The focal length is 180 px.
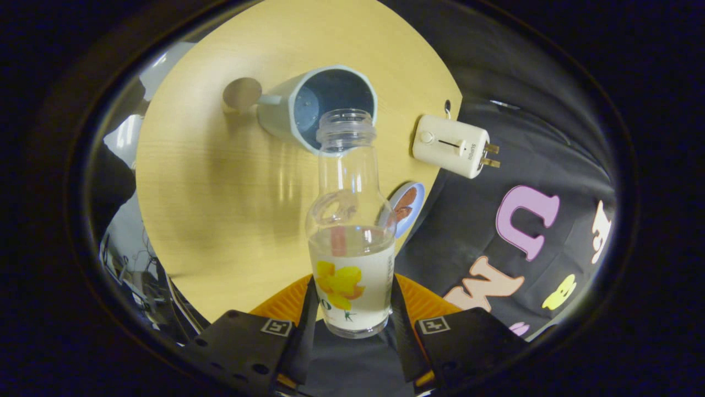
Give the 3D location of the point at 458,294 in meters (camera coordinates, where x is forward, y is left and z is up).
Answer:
(0.634, -0.470, -0.470)

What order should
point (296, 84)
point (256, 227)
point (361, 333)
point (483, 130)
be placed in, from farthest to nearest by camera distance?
point (483, 130) > point (256, 227) > point (361, 333) > point (296, 84)

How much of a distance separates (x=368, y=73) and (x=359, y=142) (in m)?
0.25

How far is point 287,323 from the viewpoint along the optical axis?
66 mm

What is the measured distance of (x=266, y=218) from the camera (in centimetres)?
25.6

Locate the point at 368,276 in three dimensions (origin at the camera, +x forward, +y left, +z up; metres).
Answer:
(0.101, -0.008, -0.049)

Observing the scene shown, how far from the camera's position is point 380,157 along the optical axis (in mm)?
360

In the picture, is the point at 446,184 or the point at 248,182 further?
the point at 446,184

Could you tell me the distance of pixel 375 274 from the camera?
4.07 inches

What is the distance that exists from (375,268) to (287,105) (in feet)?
0.42

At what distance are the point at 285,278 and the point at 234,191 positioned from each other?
250mm

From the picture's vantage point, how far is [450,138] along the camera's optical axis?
33.1cm

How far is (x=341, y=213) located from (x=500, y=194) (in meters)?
0.81

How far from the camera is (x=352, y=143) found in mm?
101

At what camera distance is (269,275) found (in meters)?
0.31

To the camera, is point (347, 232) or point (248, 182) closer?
point (347, 232)

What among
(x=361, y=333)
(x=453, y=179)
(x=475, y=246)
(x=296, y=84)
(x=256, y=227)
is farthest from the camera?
(x=453, y=179)

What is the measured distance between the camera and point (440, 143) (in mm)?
349

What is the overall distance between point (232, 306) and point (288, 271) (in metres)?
0.21

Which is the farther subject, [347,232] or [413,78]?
[413,78]

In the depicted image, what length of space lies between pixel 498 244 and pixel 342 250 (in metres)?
0.79

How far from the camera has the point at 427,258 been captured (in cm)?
78.2

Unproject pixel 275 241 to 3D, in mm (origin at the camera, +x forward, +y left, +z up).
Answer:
(287, 141, -71)
